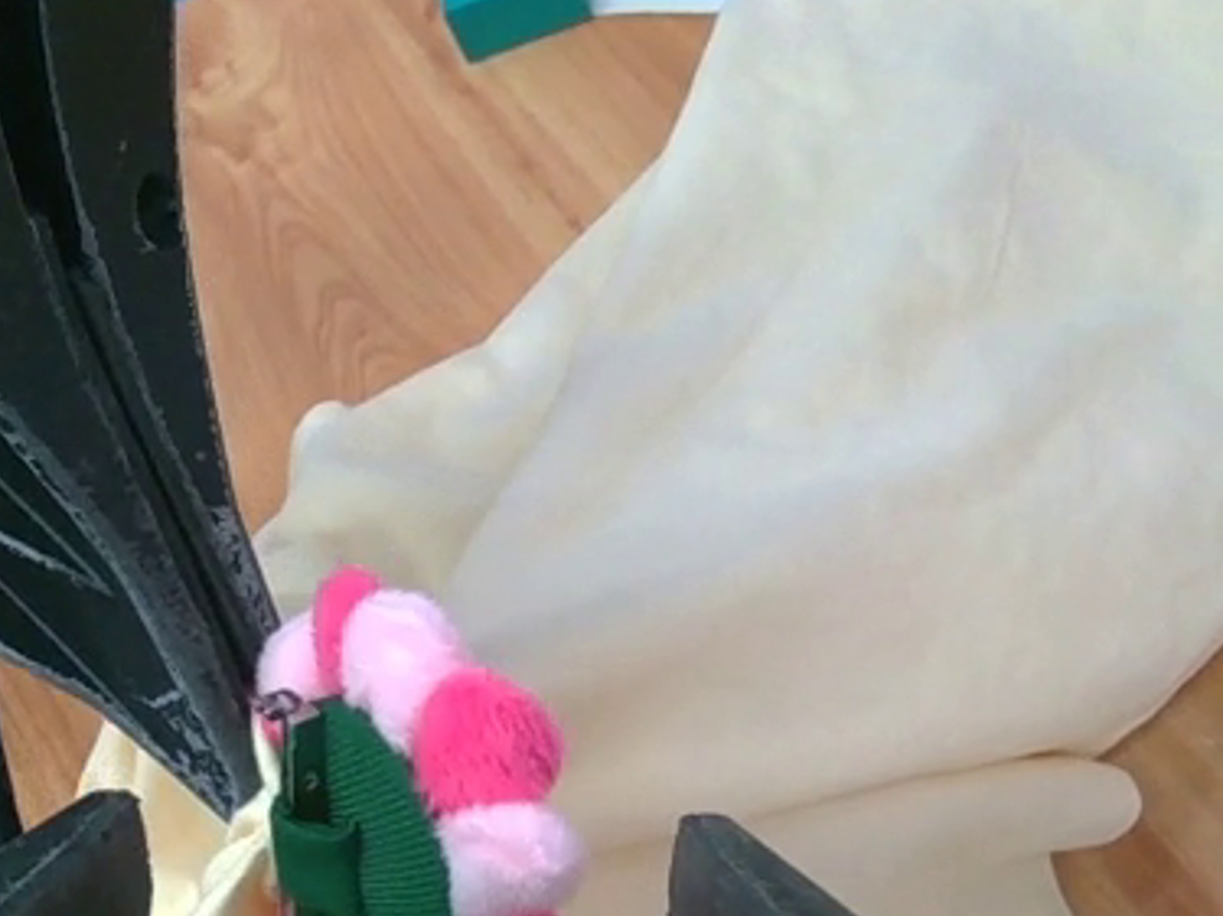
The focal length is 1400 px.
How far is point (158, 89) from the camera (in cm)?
17.0
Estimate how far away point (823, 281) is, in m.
0.371
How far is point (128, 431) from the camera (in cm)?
17.7
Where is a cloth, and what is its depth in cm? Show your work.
Pixel: (1188, 96)
Edges: (293, 453), (1130, 785)
Span in the image = √((1130 - 293)² + (785 - 453)²) = 900 px
Physical span ≈ 23.8 cm
Depth = focal length · physical span / span in the image = 1400 · 23.8 / 900 = 37.0 cm
